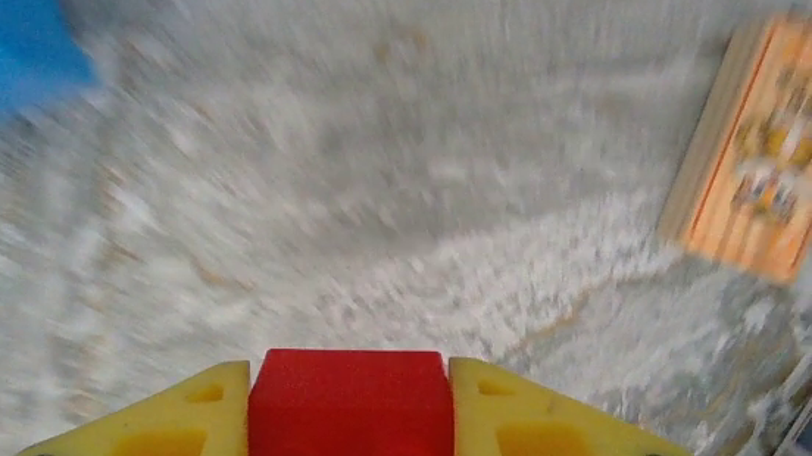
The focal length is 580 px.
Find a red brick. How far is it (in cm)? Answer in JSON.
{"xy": [349, 434], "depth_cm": 7.2}
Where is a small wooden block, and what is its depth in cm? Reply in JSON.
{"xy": [753, 177], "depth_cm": 13.8}
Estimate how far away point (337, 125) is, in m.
0.156
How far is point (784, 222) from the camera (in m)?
0.138
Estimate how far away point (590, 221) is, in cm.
15.4
